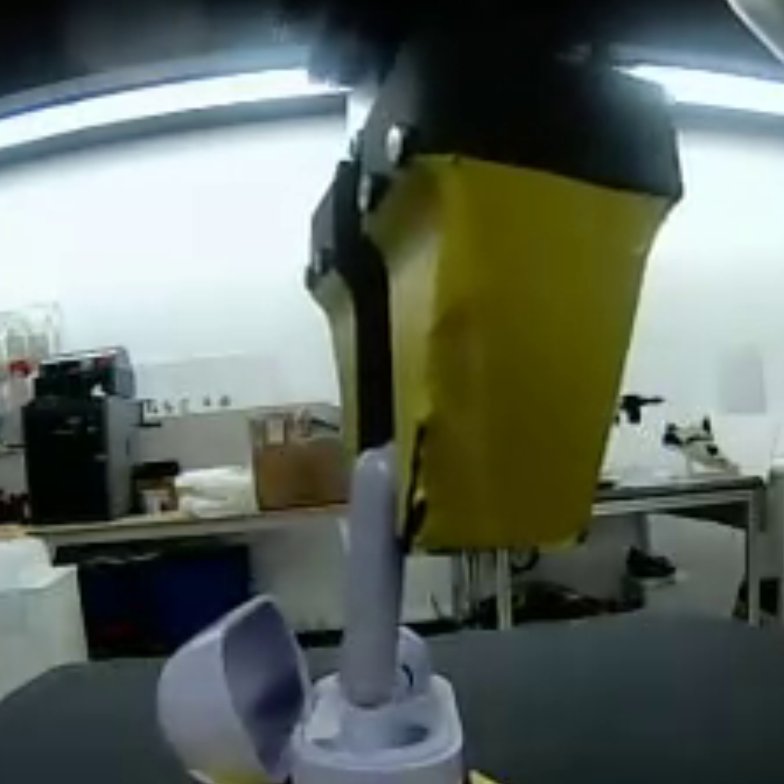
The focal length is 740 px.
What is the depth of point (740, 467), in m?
2.440
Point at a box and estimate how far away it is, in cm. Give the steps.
Position in the image: (306, 463)
Edge pixels: (298, 410), (305, 504)
Span in the image = sqrt((305 - 298)^2 + (504 - 410)^2) = 94 px
Real span: about 32.0 cm
Distance from the camera = focal length * real span / span in the image = 740 * 32.0 / 94 = 251.9 cm
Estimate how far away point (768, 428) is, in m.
2.573
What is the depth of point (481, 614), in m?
2.818
